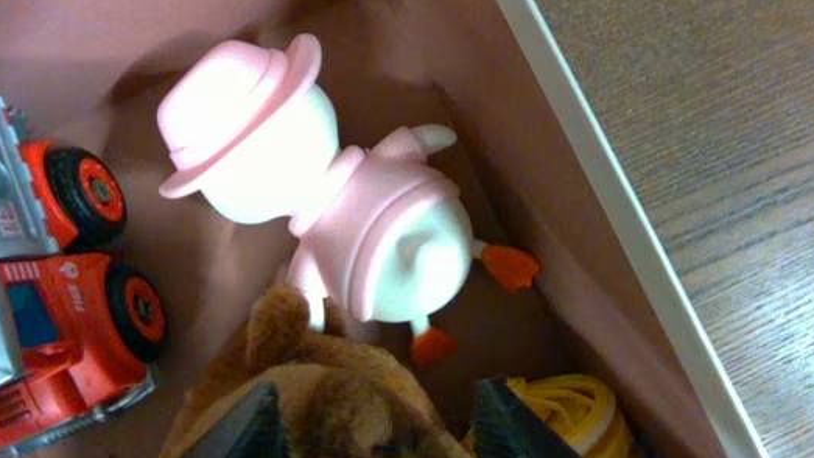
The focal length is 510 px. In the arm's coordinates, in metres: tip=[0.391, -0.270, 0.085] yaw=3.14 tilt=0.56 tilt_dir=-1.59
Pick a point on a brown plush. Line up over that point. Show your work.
Brown plush: at (377, 455)
Spot straight below the gripper: (379, 405)
Gap right in the picture: about -0.001 m
Gap up in the picture: about -0.008 m
Picture right, in the arm's axes = (cos(yaw), sin(yaw)) = (cos(3.14), sin(3.14)) = (-1.000, 0.002)
Picture up, in the arm's axes = (-sin(yaw), cos(yaw)) = (-0.002, -1.000)
Move = gap right * picture right + gap up * picture up = -0.001 * (-1.000, 0.002) + (-0.008) * (-0.002, -1.000) = (0.001, 0.008) m
Target = tip + move = (0.391, -0.270) + (0.001, 0.008) = (0.392, -0.262) m
Distance to move = sqrt(0.001^2 + 0.008^2) = 0.008 m
Lined up to begin with (within 0.02 m)? 0.008 < 0.02, so yes
